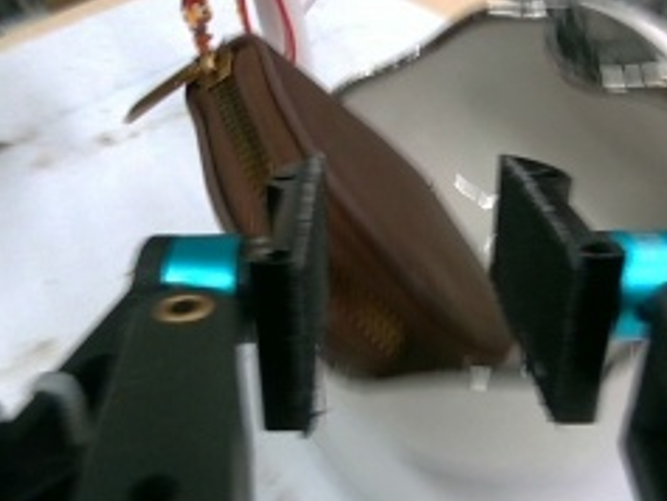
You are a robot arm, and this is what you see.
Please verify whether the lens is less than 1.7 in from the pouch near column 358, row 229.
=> no
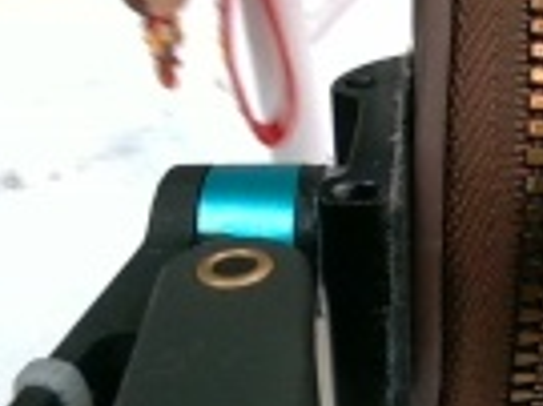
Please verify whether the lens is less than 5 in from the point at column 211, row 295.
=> yes
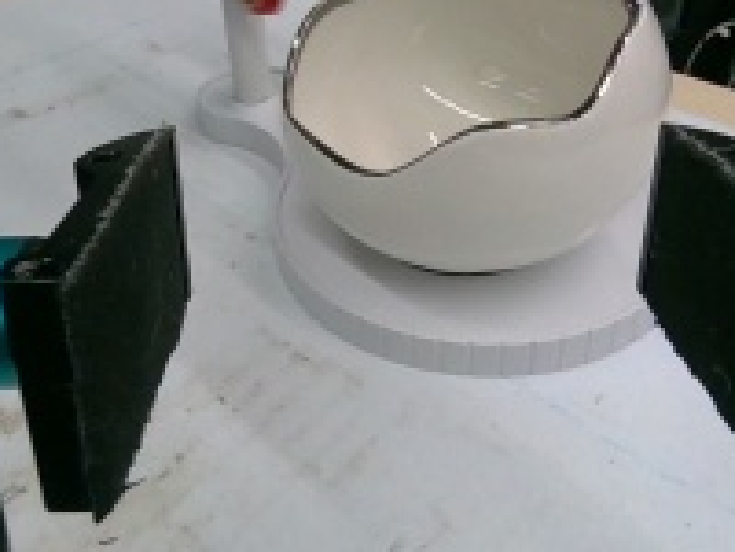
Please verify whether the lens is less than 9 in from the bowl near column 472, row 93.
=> no
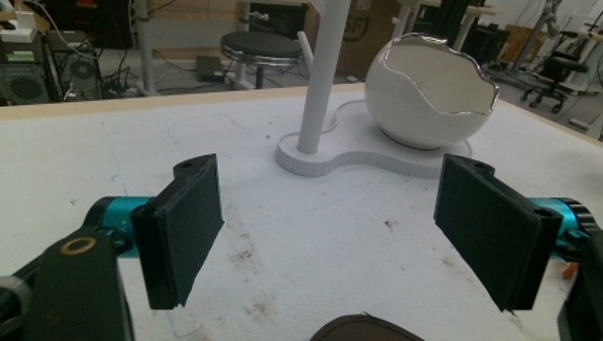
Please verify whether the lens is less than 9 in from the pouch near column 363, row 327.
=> yes
